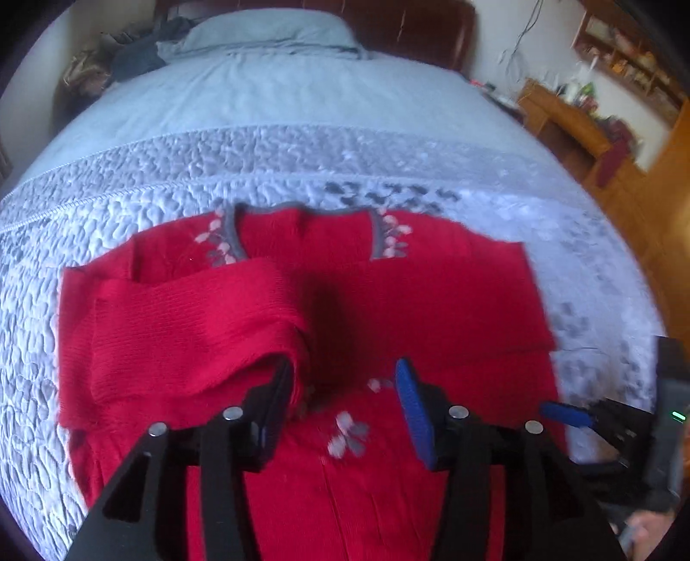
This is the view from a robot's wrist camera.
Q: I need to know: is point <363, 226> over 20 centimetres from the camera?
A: Yes
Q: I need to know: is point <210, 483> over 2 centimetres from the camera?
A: Yes
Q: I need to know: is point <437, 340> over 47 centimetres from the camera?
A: No
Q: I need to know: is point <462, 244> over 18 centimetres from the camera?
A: Yes
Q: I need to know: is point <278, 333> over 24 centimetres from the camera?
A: No
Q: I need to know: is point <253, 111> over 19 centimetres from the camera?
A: Yes
